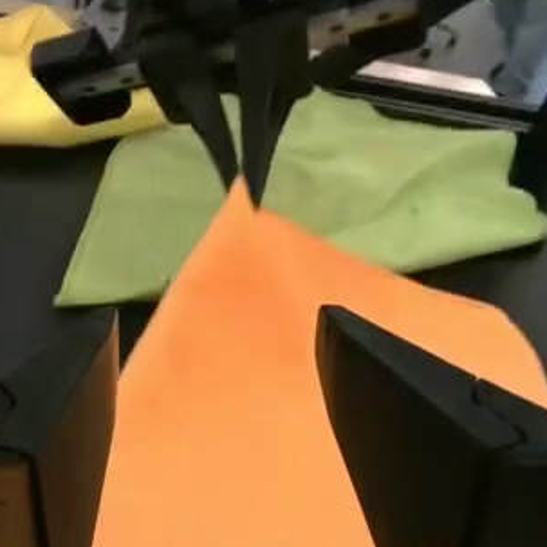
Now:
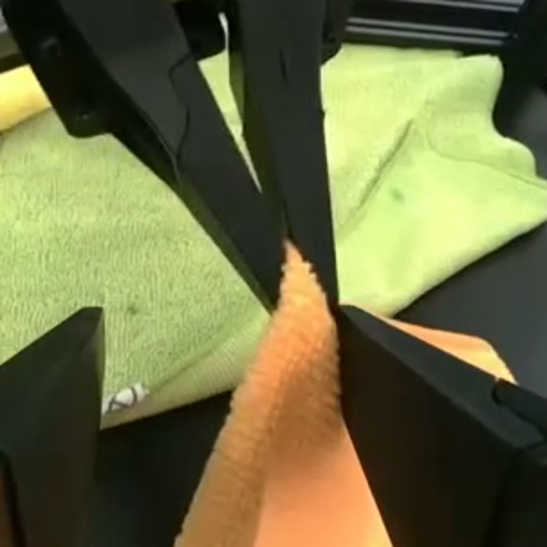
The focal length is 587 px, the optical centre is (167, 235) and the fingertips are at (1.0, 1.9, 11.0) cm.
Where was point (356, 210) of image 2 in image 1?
[379, 213]
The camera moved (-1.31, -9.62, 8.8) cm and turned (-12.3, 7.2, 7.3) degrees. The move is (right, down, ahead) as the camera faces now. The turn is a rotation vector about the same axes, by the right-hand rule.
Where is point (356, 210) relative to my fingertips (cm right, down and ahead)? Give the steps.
Same point in image 1: (379, 213)
Lens distortion: small
Without the rotation = (379, 213) rotated by (12.3, -7.2, -7.3) degrees = (292, 65)
Shift in y = 65 − 210 = -145 px
Pixels from centre = 65 − 235 = -170 px
Depth = (focal length × move down − pixels from centre × move ahead) / shift = (587 × (-9.62) − (-170) × 8.8) / (-145) = (-5646.94 − (-1496)) / (-145) = -4150.94 / (-145) = 28.6 cm
Right of the camera = (x − centre x) × depth / focal length = (356 − 167) × 28.6 / 587 = 9.2 cm
Down from the camera = (y − centre y) × depth / focal length = (210 − 235) × 28.6 / 587 = -1.2 cm
From the fingertips = (right, down, depth) − fingertips = (9.2, -1.2, 28.6) − (1.0, 1.9, 11.0) = (8.2, -3.1, 17.6) cm
Is that point where the fingertips would close? no
